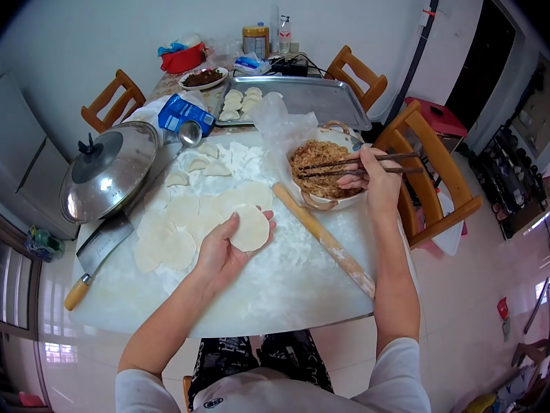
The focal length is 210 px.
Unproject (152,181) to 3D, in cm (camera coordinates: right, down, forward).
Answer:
(-28.7, -6.1, 43.6)

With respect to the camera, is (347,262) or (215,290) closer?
(215,290)

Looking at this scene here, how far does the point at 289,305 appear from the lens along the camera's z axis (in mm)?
316

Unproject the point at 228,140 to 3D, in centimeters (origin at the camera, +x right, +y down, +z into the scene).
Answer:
(-11.8, -16.9, 51.4)

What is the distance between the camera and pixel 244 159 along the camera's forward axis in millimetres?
479

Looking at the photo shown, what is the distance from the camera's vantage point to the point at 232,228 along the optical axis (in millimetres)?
315

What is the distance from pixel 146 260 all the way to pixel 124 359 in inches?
7.73

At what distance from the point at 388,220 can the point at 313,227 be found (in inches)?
5.72

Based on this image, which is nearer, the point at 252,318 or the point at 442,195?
the point at 252,318

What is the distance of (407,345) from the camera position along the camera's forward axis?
0.734 ft

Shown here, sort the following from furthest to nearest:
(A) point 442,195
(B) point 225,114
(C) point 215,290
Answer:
1. (A) point 442,195
2. (B) point 225,114
3. (C) point 215,290

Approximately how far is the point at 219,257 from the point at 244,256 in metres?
0.06

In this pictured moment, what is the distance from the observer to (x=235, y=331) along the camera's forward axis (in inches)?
11.47

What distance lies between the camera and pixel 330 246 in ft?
1.16

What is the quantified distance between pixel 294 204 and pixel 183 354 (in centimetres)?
127.1

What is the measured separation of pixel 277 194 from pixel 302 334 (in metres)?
0.42

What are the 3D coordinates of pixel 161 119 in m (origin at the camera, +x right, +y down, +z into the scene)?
(-0.290, -0.230, 0.458)

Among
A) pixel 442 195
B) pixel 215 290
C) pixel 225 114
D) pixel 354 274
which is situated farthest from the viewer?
pixel 442 195

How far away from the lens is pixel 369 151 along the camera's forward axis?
27.7cm

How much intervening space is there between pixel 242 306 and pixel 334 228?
0.22 meters

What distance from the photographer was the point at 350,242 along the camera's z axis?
38.0 cm

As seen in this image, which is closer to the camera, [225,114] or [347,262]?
[347,262]

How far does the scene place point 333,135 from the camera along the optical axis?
1.451ft
